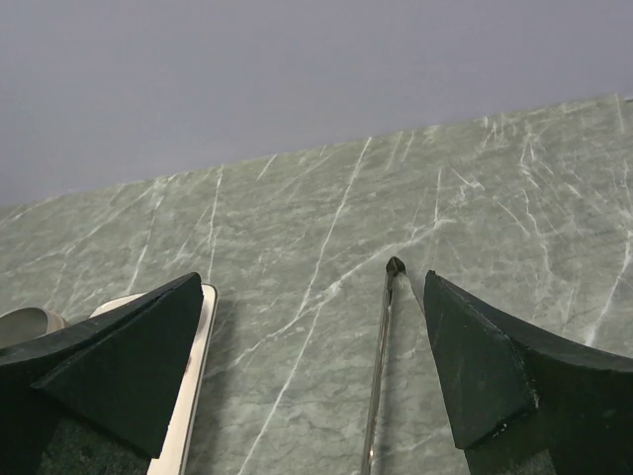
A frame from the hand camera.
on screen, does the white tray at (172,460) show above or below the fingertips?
below
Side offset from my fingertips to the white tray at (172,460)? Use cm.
10.9 cm to the left
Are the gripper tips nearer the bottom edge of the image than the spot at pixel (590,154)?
yes
